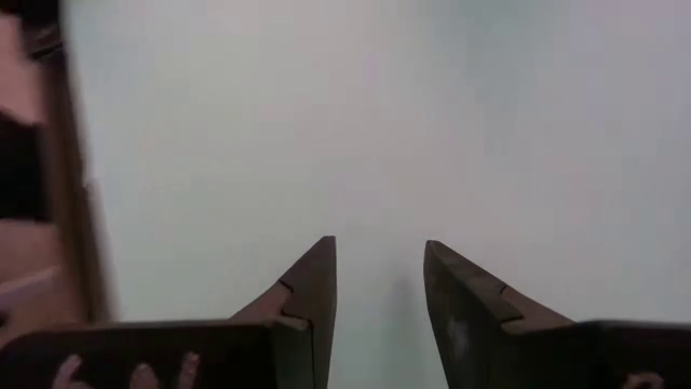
**Question:** Distance of the spot at (320,200) from the lens (cm)? Roughly is fine.
**Answer:** 13

**Question:** Find the distance between the spot at (320,200) and the spot at (26,369). Answer in cm. Roughly is fine.
**Answer:** 10

**Question:** the depth at the spot at (187,57) (cm)? Roughly is fine.
**Answer:** 16

**Question:** The spot at (544,117) is how far from the camera (cm)? Roughly is fine.
**Answer:** 14

**Question:** Quick one: depth of the spot at (349,282) (cm)? Roughly is fine.
**Answer:** 11

**Question:** Distance of the spot at (592,39) from the lens (cm)? Roughly is fine.
**Answer:** 15

**Question:** Tell me how far into the scene the spot at (26,369) sits, measured from the camera. Answer in cm. Roughly is fine.
**Answer:** 4

**Question:** Need depth of the spot at (473,177) from the camera. Answer in cm. Roughly is fine.
**Answer:** 13

